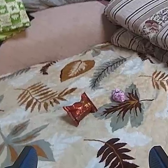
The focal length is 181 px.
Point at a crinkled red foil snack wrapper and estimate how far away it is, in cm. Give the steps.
Pixel: (79, 109)
Endpoints: (69, 116), (91, 100)
Size in the image = sqrt((91 - 69)^2 + (116 - 100)^2) = 27 px
Actual size: about 6.2 cm
Distance from the camera = focal length * actual size / size in the image = 181 * 6.2 / 27 = 41.6 cm
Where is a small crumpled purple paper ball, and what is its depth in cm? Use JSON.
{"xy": [117, 94], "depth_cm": 42.7}
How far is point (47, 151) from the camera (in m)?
0.31
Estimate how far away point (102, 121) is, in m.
0.38
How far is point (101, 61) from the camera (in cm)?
64.6
